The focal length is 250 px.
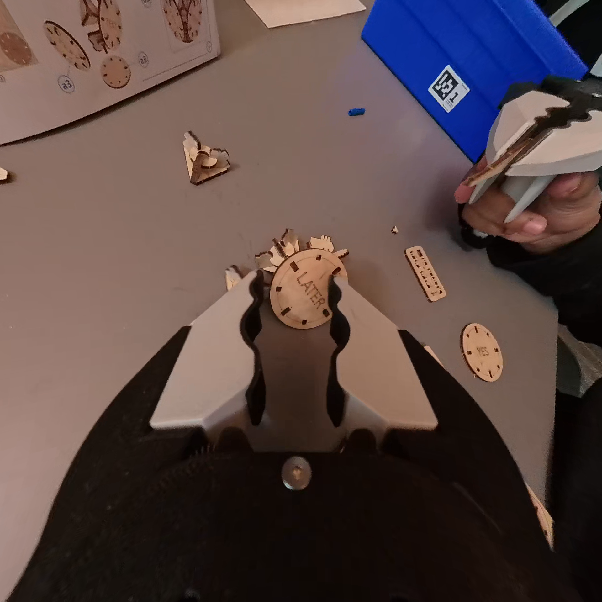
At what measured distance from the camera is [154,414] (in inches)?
2.54

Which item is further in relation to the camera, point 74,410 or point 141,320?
point 141,320

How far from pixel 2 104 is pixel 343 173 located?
21.8 cm

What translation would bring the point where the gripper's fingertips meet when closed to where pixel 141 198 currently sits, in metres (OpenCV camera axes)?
(-0.096, -0.048, 0.000)

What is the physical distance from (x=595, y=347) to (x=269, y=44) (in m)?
0.622

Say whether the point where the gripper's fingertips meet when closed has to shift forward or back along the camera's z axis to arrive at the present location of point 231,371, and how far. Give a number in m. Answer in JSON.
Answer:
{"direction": "back", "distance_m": 0.076}

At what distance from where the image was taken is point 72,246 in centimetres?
13.1

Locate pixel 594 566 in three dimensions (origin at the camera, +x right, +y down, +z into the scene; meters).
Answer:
(0.207, 0.187, 0.178)

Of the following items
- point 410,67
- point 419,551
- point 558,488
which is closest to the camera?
point 419,551

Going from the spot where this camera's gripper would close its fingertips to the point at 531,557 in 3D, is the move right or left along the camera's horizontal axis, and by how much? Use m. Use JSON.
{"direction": "right", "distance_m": 0.039}

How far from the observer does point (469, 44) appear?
0.278m

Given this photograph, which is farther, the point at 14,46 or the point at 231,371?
the point at 14,46

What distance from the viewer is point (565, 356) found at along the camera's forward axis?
403mm

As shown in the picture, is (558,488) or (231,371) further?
(558,488)

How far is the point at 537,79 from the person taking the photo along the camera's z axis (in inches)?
10.42

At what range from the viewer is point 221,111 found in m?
0.199

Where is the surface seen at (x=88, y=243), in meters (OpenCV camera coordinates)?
(-0.113, -0.030, 0.134)

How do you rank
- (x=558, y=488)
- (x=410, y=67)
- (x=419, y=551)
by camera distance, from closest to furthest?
1. (x=419, y=551)
2. (x=558, y=488)
3. (x=410, y=67)

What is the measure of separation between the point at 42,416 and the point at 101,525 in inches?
3.81

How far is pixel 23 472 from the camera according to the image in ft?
0.328

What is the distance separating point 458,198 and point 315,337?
0.151m

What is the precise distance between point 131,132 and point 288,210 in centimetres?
11.2

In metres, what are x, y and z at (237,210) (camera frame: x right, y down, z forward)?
(-0.045, -0.064, 0.177)

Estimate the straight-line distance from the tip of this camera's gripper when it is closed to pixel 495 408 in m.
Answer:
0.211

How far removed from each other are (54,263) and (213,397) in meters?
0.122

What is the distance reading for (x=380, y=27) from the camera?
315mm

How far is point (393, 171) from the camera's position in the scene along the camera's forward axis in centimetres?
26.9
